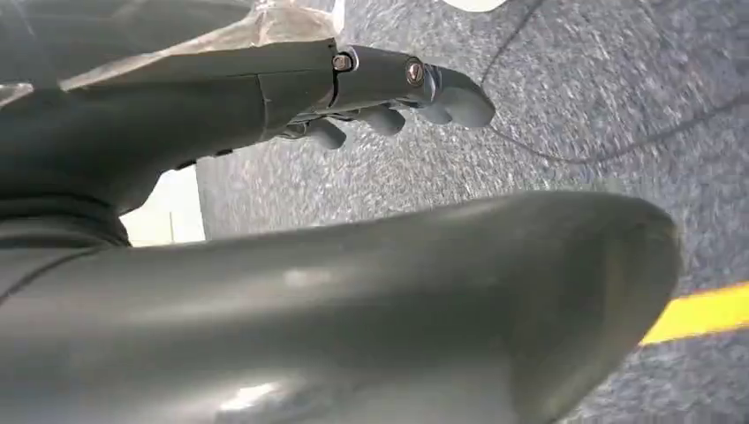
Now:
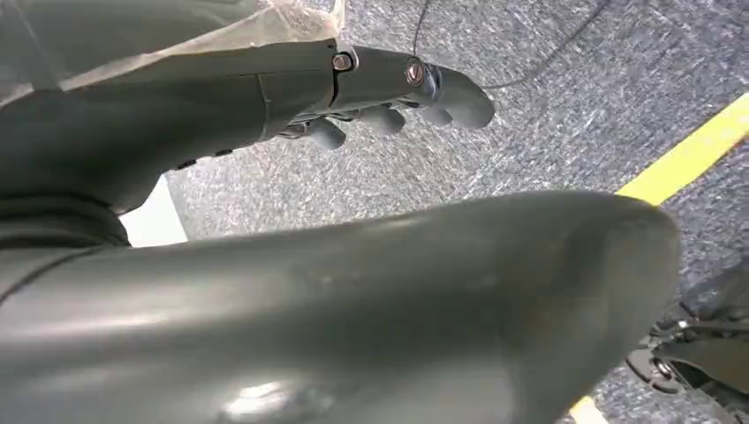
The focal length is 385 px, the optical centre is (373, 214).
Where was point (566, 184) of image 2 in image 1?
hidden
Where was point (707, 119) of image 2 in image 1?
[742, 281]
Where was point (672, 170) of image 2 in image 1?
[688, 313]
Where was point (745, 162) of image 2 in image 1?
out of view
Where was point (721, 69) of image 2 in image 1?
out of view
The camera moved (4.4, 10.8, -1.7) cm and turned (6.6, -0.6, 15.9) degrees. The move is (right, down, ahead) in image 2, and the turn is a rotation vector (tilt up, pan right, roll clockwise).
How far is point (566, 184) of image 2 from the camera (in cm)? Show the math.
Match in image 1: hidden, so can't triangulate
Depth by eye ≈ 51.0 cm
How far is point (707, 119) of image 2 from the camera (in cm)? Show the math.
Match in image 1: (742, 281)
Lens distortion: small
Without the rotation = (742, 281) rotated by (-6.6, 0.6, -15.9) degrees = (765, 220)
Parallax in y = 220 - 119 = 101 px
Pixels from centre = 220 - 214 = 6 px
Depth = (focal length × move down - pixels from centre × move ahead) / parallax = (385 × 10.8 - 6 × (-1.7)) / 101 = (4158 - (-10.2)) / 101 = 4168.2 / 101 = 41.3 cm
